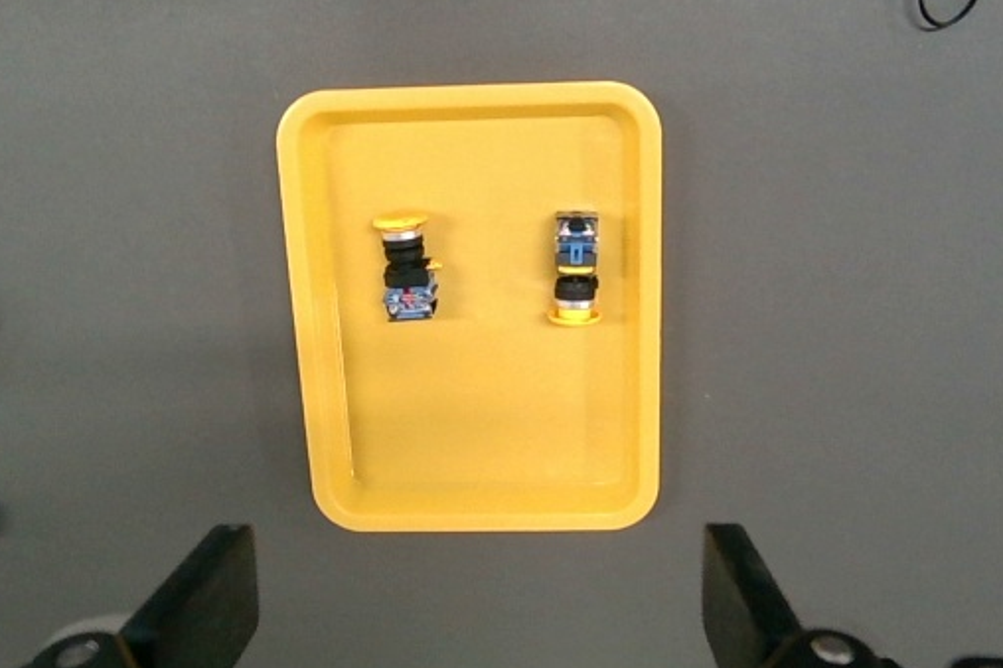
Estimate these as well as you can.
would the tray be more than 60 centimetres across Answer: No.
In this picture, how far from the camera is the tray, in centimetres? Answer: About 59.9 centimetres from the camera.
